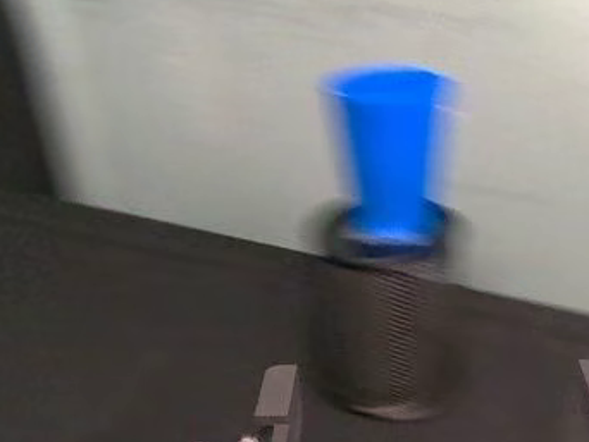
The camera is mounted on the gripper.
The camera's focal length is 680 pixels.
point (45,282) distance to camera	560 mm
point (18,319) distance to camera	515 mm
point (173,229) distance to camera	619 mm
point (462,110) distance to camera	709 mm
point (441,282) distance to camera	353 mm
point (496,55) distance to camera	660 mm
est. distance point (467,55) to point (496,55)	32 mm
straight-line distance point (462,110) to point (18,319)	461 mm
